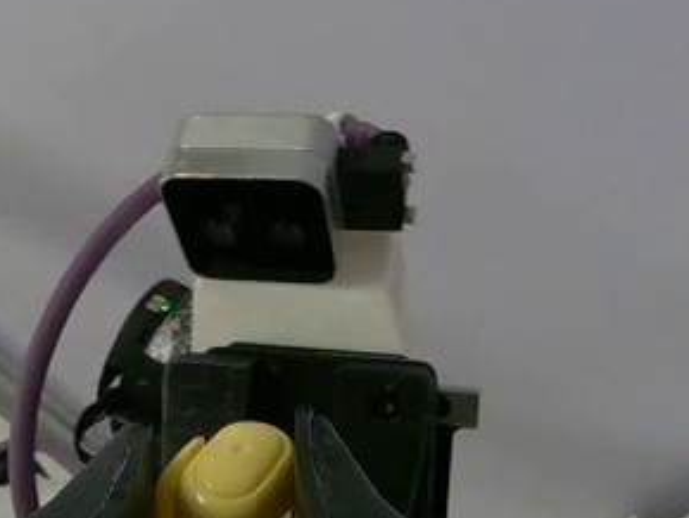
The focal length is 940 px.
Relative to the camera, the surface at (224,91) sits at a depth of 61 centimetres.
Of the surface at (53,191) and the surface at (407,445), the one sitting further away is the surface at (53,191).
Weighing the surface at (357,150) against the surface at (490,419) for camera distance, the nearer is the surface at (357,150).
